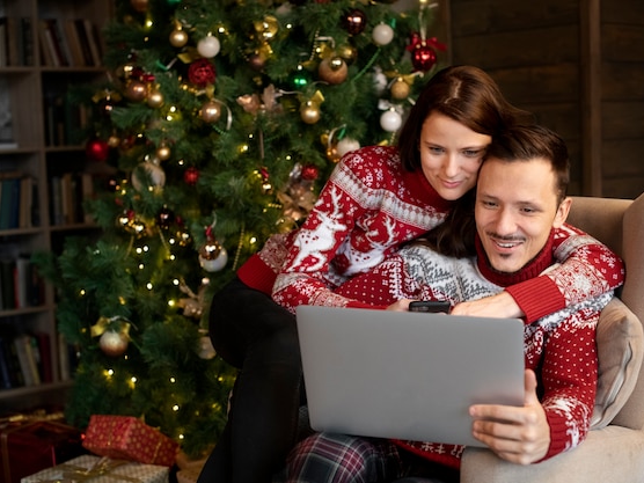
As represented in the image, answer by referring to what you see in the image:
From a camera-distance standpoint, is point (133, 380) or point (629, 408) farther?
point (133, 380)

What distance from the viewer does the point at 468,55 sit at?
154 inches

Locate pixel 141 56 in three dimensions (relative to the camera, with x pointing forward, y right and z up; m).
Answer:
(2.98, -0.56, 0.58)

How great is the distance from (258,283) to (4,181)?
232 cm

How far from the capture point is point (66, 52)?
431 centimetres

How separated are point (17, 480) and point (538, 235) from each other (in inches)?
77.4

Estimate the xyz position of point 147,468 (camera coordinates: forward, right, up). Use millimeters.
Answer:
(2676, -490, -638)

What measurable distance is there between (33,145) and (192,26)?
1.67 metres

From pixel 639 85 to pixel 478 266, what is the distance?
2125 mm

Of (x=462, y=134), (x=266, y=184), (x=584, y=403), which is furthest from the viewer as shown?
(x=266, y=184)

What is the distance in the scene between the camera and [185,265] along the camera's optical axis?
3075 millimetres

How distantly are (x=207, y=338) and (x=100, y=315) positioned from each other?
50cm

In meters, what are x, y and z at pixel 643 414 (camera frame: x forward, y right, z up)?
(1.66, 0.56, -0.30)

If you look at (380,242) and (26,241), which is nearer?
(380,242)

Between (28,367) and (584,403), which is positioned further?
(28,367)

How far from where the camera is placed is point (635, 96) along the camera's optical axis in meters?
3.64

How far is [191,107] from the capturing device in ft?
9.47

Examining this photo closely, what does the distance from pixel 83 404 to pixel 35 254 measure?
0.56m

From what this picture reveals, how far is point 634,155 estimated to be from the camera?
12.1ft

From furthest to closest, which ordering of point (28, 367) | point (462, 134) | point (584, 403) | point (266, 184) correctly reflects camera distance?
point (28, 367) → point (266, 184) → point (462, 134) → point (584, 403)

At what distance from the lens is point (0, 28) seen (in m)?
4.14

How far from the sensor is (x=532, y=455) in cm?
141

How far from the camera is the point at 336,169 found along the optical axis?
207 centimetres
